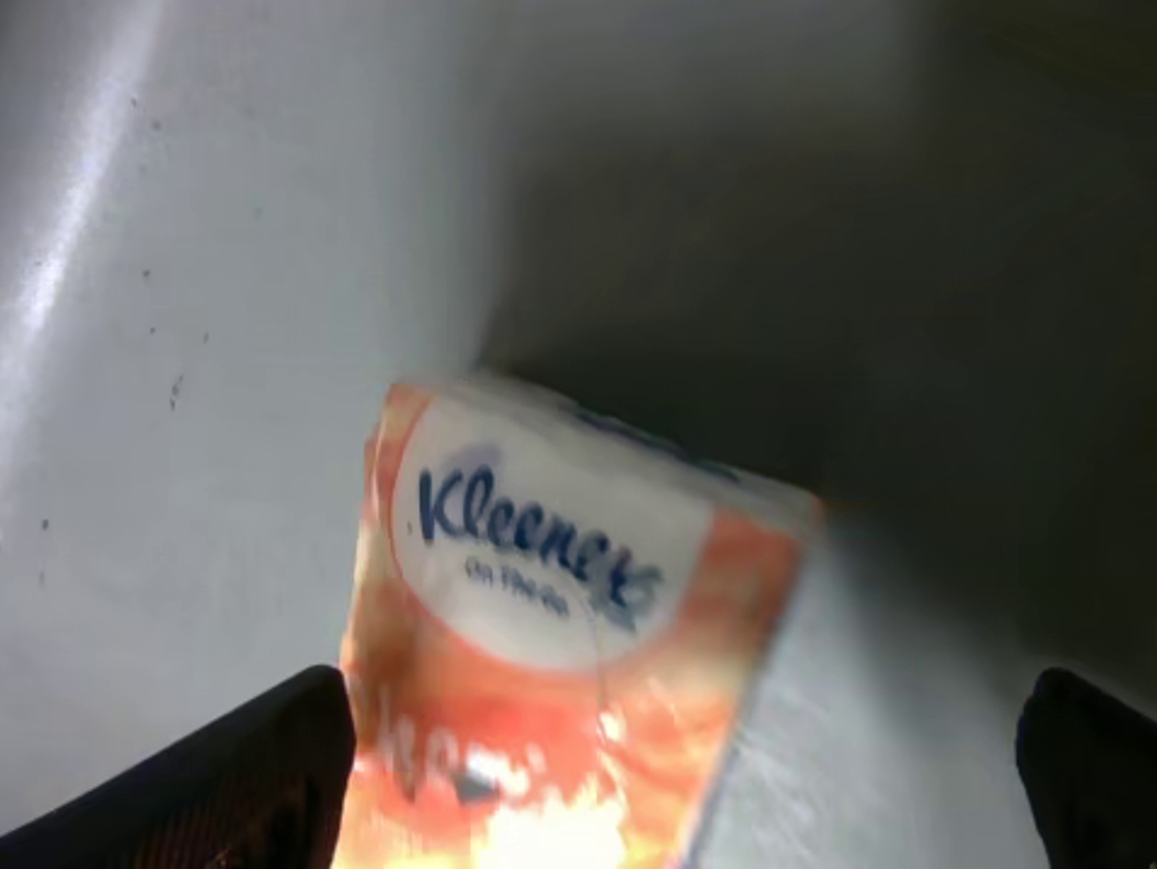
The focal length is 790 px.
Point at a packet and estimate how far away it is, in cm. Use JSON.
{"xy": [580, 557], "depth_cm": 8.2}
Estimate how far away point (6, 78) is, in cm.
10.7
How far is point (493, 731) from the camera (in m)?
0.087
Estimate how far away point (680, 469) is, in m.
0.083
